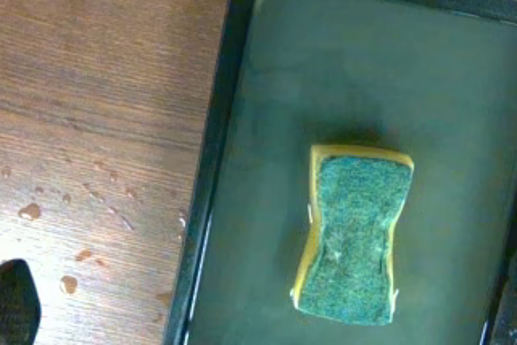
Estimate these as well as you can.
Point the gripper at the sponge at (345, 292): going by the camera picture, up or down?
down
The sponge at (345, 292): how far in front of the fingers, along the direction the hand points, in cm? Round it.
14
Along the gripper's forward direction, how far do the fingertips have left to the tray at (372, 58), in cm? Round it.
21
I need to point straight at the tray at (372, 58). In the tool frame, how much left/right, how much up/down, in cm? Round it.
4 to the right / 4 down
